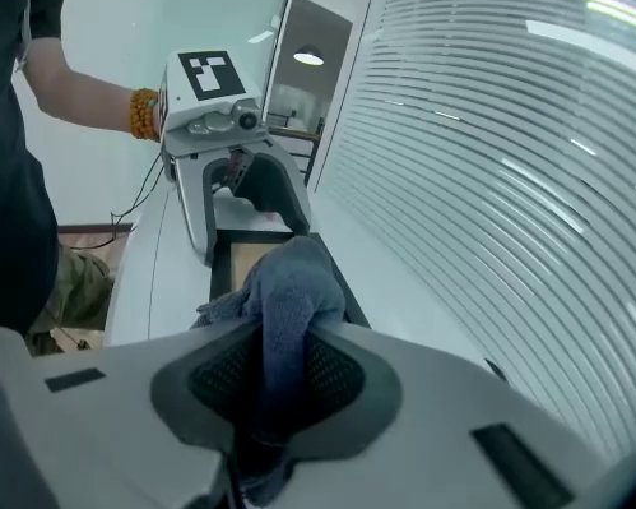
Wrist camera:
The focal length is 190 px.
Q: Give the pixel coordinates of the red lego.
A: I can't tell, because I don't see any red lego.
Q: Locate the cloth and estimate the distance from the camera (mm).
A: (284, 310), 100 mm
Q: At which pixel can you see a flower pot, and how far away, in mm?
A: I can't answer that: there isn't a flower pot in the photo.
